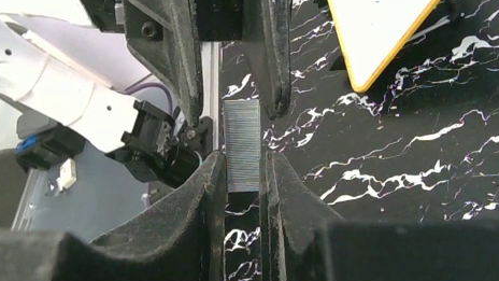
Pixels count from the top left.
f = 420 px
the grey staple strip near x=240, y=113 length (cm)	3.1
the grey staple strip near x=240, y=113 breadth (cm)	1.2
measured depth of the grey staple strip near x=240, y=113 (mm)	147
